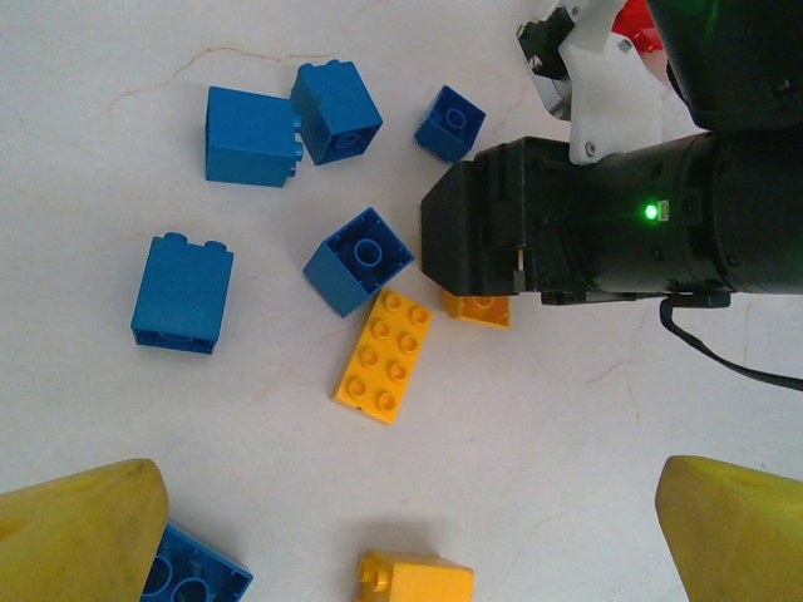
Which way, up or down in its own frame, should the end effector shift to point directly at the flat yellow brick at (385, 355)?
Down
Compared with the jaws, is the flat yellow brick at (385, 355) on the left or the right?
Left
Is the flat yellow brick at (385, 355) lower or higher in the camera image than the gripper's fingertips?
Higher
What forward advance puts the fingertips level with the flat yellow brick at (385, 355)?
13.9 cm
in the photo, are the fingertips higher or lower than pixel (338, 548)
Higher
